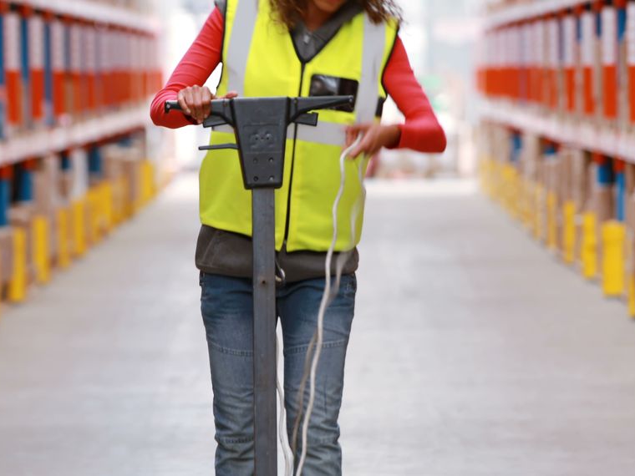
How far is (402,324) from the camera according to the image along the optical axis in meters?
17.4

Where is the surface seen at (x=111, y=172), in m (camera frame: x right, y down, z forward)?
(-2.15, -0.69, 30.61)

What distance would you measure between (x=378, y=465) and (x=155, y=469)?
0.80 metres

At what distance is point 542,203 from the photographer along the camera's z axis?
25434 mm

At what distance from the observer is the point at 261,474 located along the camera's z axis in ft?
20.8

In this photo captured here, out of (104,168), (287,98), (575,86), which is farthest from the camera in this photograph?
(104,168)

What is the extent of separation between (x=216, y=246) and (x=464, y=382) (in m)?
7.27

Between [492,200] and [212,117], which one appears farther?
[492,200]

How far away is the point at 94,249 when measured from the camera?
1029 inches

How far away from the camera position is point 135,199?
3305cm

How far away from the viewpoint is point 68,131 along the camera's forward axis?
24783mm

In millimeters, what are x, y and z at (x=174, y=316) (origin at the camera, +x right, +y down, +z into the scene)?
(-887, 489, 18124)

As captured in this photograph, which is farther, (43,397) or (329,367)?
(43,397)

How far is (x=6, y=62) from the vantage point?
2004 centimetres

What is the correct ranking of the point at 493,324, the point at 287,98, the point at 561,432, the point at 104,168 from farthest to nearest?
the point at 104,168 → the point at 493,324 → the point at 561,432 → the point at 287,98

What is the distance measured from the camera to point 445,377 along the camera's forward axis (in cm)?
1398

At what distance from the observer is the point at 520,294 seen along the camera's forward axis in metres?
19.7

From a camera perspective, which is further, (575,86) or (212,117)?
(575,86)

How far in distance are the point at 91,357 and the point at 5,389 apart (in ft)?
5.53

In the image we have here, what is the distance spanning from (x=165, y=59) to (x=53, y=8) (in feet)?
73.4

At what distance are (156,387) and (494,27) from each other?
76.1ft

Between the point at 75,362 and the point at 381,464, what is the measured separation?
4805mm

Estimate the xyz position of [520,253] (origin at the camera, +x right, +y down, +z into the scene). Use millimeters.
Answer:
(1716, 130, 24701)
